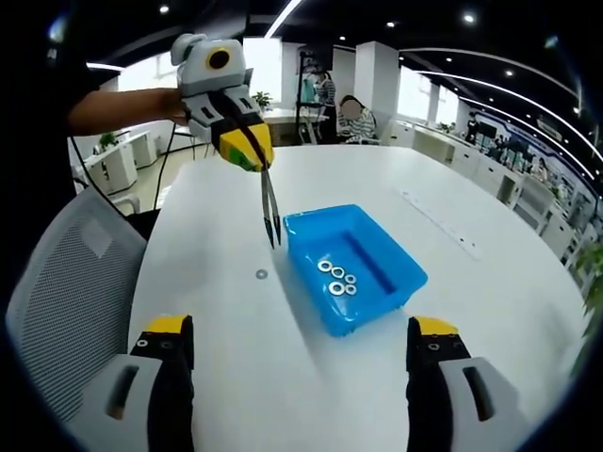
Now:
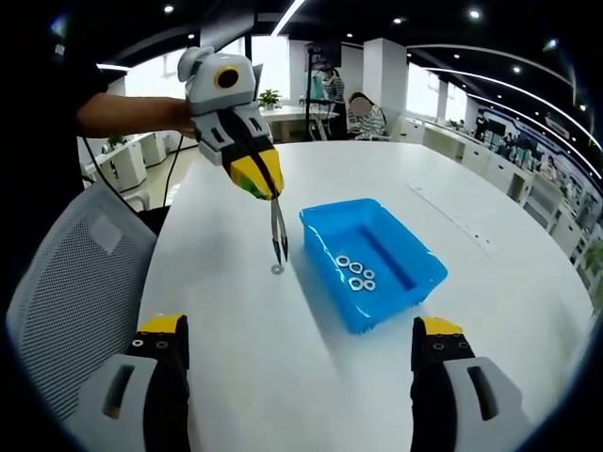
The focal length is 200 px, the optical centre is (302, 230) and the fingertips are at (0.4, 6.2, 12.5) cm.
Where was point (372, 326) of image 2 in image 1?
[352, 329]
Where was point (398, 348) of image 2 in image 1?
[378, 351]
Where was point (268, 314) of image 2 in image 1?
[252, 317]
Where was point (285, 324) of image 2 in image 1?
[269, 327]
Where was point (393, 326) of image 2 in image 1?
[373, 329]
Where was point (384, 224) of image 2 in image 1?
[367, 230]
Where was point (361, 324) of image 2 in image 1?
[341, 328]
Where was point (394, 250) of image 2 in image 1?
[376, 256]
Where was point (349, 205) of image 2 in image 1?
[333, 211]
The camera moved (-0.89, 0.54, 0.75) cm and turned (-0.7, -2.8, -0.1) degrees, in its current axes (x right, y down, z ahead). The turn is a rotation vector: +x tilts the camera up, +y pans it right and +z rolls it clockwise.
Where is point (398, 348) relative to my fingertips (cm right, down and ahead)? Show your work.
In image 1: (378, 351)
Lens distortion: too large to triangulate
Depth ≈ 16.1 cm
Right of the camera ≈ 9.8 cm
Down from the camera ≈ 12.2 cm
Offset = (right, down, depth) - fingertips = (9.8, 12.2, 16.1) - (0.4, 6.2, 12.5) = (9.4, 6.0, 3.6) cm
If I closed now, would that point be between the fingertips? no
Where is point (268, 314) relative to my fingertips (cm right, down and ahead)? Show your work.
In image 1: (252, 317)
Lens distortion: small
With the camera's turn undone = (252, 317) rotated by (0.7, 2.8, 0.1) degrees = (262, 313)
Parallax in x = 262 - 268 = -6 px, too small to triangulate
Depth ≈ 19.9 cm
Right of the camera ≈ -3.7 cm
Down from the camera ≈ 9.0 cm
Offset = (right, down, depth) - fingertips = (-3.7, 9.0, 19.9) - (0.4, 6.2, 12.5) = (-4.1, 2.8, 7.4) cm
If I closed now, would that point be between the fingertips? no
